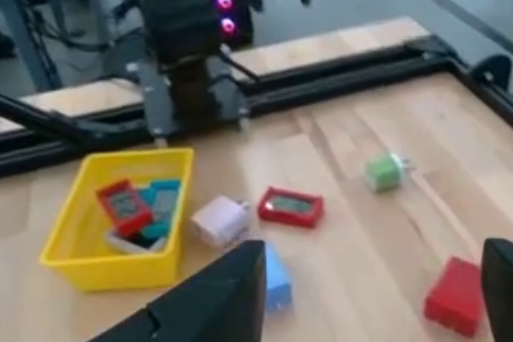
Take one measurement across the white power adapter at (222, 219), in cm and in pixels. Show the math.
Actual span ≈ 5.5 cm
Opposite edges: (200, 238), (244, 203)
Span in pixels = √((244 − 200)² + (238 − 203)²) = 56 px
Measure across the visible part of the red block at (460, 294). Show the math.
Actual span ≈ 6.0 cm
Opposite edges: (446, 327), (474, 264)
Span in pixels = √((474 − 446)² + (327 − 264)²) = 69 px
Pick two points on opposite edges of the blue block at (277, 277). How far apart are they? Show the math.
Actual span ≈ 5.1 cm
Opposite edges: (277, 254), (277, 309)
Span in pixels = 309 − 254 = 55 px
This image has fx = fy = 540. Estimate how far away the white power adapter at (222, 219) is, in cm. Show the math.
Depth = focal length × actual span ÷ span in pixels = 540 × 5.5 ÷ 56 = 53.0 cm
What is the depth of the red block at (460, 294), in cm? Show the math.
Depth = focal length × actual span ÷ span in pixels = 540 × 6.0 ÷ 69 = 47.0 cm
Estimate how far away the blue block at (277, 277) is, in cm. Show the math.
Depth = focal length × actual span ÷ span in pixels = 540 × 5.1 ÷ 55 = 50.1 cm
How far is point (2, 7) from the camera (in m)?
1.683
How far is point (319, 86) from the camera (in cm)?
73.5
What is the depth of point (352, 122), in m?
0.692
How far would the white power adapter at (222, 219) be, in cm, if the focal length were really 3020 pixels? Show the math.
Depth = focal length × actual span ÷ span in pixels = 3020 × 5.5 ÷ 56 = 296.6 cm
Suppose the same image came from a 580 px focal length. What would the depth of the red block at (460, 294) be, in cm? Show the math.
Depth = focal length × actual span ÷ span in pixels = 580 × 6.0 ÷ 69 = 50.4 cm
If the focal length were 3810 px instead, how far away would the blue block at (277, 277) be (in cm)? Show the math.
Depth = focal length × actual span ÷ span in pixels = 3810 × 5.1 ÷ 55 = 353.3 cm
